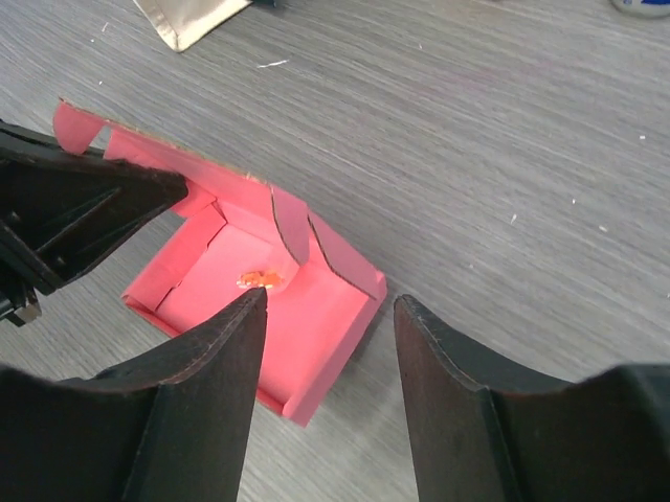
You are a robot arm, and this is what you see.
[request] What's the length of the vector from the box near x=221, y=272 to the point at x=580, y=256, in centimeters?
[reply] I'd say 20.7 centimeters.
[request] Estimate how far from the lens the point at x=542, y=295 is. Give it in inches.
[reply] Estimated at 8.7 inches.
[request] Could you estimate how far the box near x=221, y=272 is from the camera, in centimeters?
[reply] The box near x=221, y=272 sits about 25.3 centimeters away.
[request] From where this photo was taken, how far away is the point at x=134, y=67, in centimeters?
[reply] 34.9 centimeters from the camera.
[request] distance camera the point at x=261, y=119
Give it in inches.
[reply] It's 11.9 inches away.
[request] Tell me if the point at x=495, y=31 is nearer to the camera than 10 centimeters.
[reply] no
